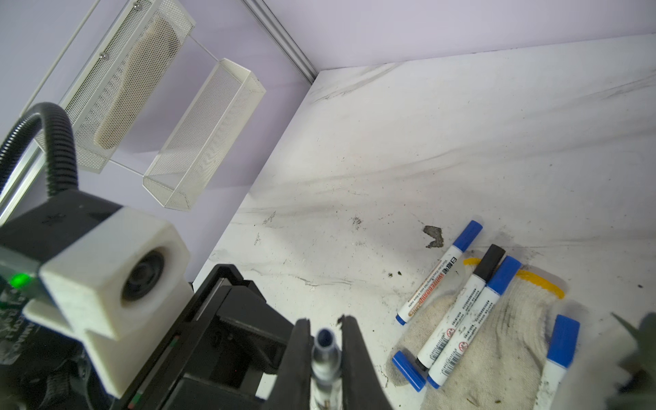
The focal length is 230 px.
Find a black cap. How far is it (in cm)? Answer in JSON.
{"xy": [483, 271], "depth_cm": 22.5}
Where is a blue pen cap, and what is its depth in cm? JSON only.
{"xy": [511, 265], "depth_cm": 21.5}
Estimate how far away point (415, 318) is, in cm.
26.5
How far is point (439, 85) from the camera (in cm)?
37.7
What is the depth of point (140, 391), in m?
0.105
